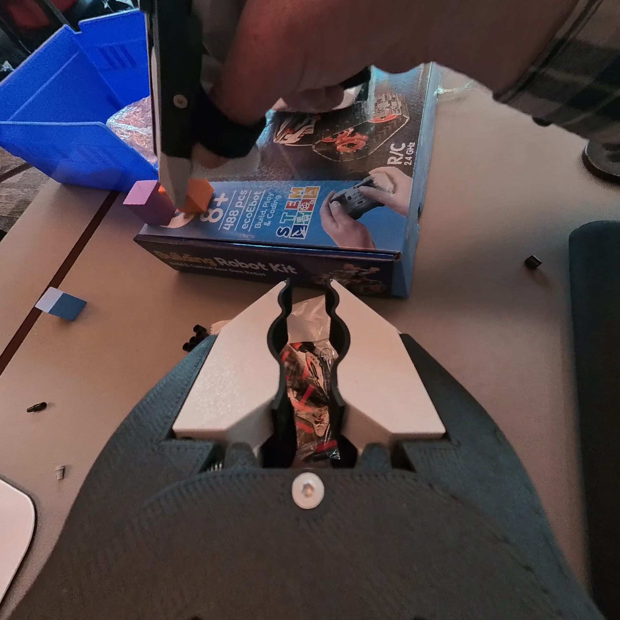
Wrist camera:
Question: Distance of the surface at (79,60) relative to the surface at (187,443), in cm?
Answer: It's about 62.7 centimeters.

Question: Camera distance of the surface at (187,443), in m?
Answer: Depth: 0.061 meters.

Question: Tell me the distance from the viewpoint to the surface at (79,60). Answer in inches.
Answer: That's 15.8 inches.

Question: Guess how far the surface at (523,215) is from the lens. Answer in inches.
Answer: Depth: 8.4 inches.

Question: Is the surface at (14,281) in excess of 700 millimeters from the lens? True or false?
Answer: False.

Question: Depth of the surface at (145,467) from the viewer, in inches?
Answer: Its depth is about 2.2 inches.

